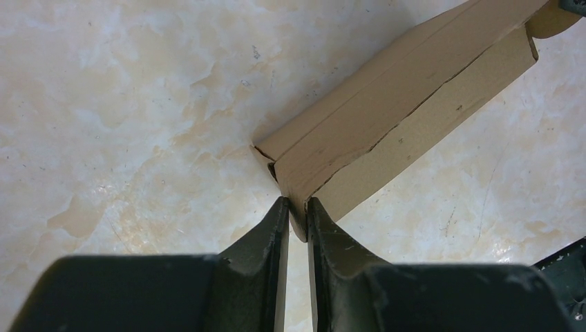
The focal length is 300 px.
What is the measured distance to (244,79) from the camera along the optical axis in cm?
23.9

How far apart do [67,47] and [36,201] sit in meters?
0.116

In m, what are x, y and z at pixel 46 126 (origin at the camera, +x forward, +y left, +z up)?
(0.214, 0.183, 0.028)

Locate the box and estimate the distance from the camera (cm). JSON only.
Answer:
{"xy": [387, 117], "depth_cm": 14.3}

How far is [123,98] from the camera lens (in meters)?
0.222

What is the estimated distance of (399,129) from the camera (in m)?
0.171

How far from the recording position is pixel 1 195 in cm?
21.5

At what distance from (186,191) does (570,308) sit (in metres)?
0.443

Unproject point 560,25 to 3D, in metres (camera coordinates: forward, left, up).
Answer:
(0.166, -0.148, 0.079)

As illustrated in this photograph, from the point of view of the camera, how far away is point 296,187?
5.30 inches

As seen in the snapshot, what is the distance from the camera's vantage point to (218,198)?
248 mm

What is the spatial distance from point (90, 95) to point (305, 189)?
0.189 meters

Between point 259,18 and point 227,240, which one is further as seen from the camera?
point 227,240

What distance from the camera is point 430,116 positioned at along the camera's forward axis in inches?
6.89

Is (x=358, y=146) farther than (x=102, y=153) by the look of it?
No

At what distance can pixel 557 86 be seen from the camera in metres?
0.303

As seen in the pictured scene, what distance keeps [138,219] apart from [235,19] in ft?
0.577

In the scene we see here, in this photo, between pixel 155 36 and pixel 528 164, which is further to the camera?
pixel 528 164
